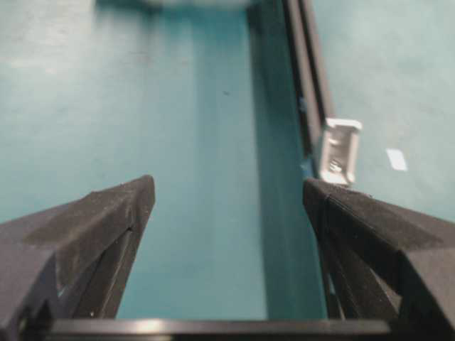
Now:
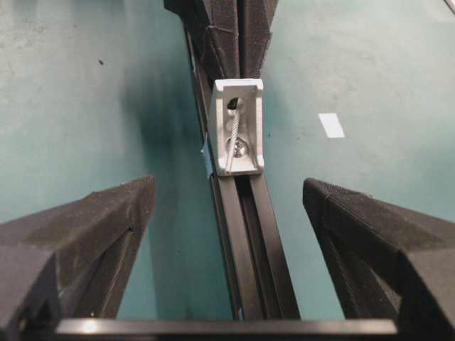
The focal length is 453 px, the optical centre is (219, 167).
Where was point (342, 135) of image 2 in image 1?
[404, 168]
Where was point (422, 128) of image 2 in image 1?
out of view
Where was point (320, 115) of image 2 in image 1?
[387, 150]
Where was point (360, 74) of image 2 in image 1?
[422, 122]
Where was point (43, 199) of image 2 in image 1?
[185, 187]
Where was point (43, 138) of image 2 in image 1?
[184, 144]
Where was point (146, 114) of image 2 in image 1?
[257, 134]
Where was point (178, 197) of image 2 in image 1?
[280, 198]
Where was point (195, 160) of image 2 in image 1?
[293, 174]
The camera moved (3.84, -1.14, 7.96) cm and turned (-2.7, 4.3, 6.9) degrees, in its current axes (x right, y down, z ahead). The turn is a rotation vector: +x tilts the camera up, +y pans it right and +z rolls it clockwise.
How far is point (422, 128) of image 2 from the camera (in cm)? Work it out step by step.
Same point in image 1: out of view, so can't triangulate
Depth ≈ 26.6 cm
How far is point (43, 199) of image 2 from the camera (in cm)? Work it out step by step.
Same point in image 1: (185, 187)
Lens distortion: small
Corrected for the turn = (185, 187) rotated by (2.7, -4.3, -6.9) degrees = (152, 172)
Disparity in x = 152 - 43 = 109 px
Pixels from centre = 152 - 219 = -67 px
Depth = (focal length · move right - pixels from centre · move ahead) / disparity = (453 · 3.84 - (-67) · 7.96) / 109 = (1739.52 - (-533.32)) / 109 = 2272.84 / 109 = 20.9 cm
